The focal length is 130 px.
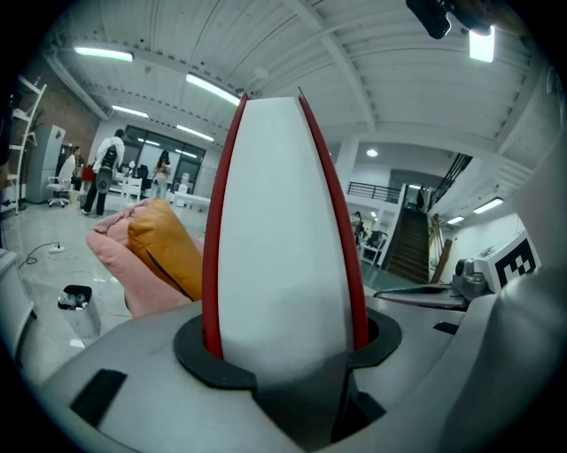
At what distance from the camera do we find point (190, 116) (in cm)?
215.3

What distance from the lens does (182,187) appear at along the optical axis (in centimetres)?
332.8

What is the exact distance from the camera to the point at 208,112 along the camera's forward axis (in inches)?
81.97

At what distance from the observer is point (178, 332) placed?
0.049 m

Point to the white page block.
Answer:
[283,240]

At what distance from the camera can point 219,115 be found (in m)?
2.179
